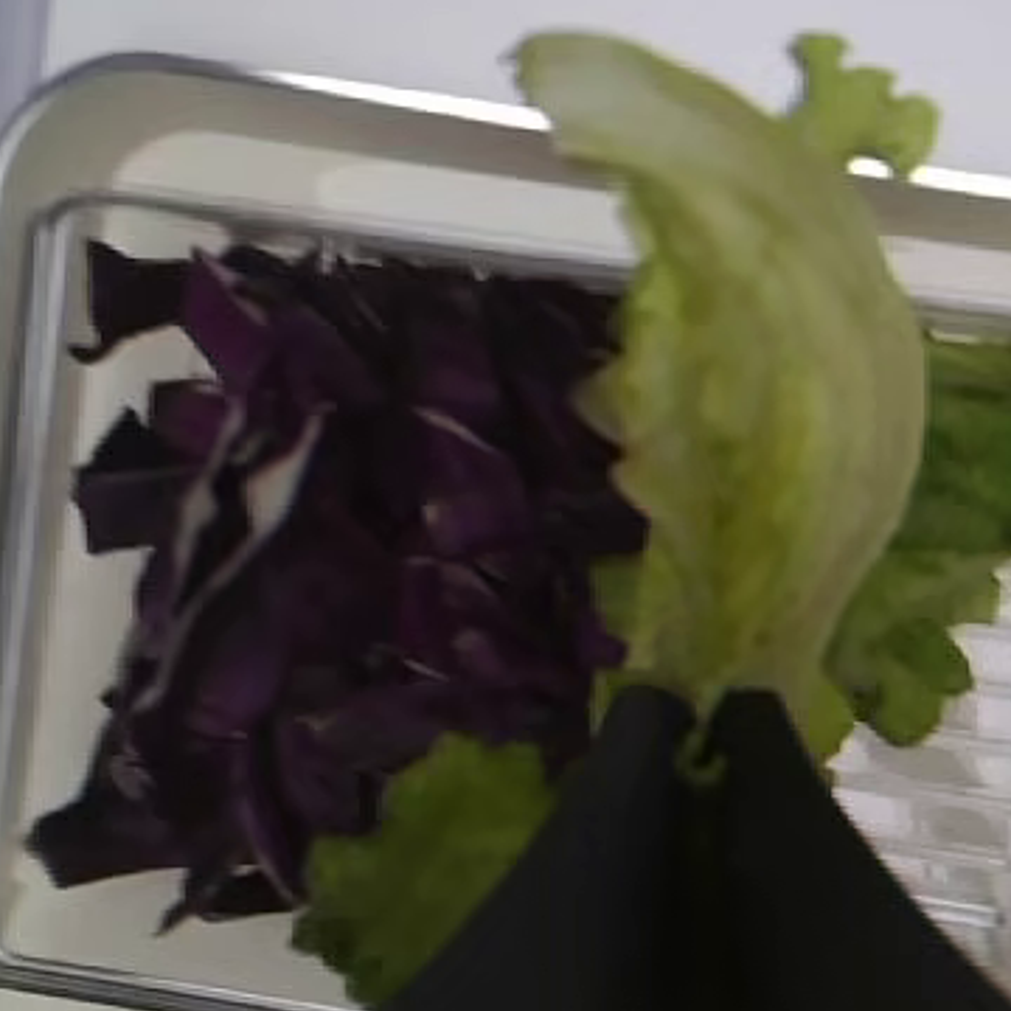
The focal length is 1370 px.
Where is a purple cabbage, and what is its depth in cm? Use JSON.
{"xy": [369, 515], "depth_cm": 24.2}
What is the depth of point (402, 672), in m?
0.254
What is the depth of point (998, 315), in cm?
25.0
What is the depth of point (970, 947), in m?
0.264
